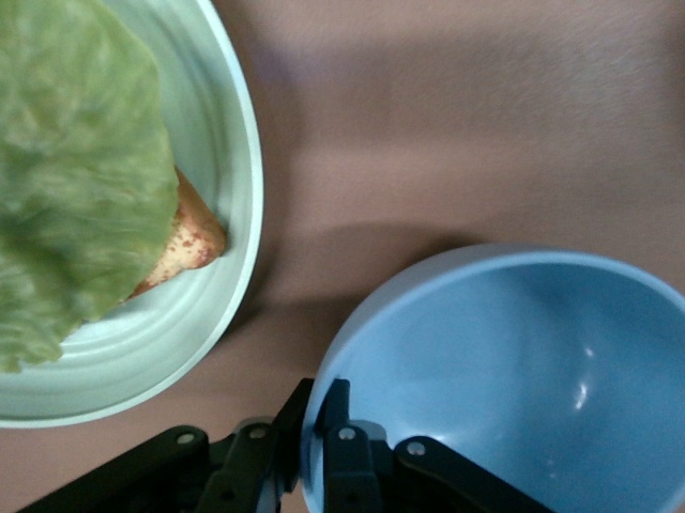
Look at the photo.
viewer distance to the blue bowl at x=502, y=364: 7 inches
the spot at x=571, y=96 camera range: 6 inches
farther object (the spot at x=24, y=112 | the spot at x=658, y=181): the spot at x=658, y=181
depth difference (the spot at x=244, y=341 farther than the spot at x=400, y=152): 1 inch
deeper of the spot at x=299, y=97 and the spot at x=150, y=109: the spot at x=299, y=97
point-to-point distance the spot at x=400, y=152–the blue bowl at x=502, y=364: 4 inches
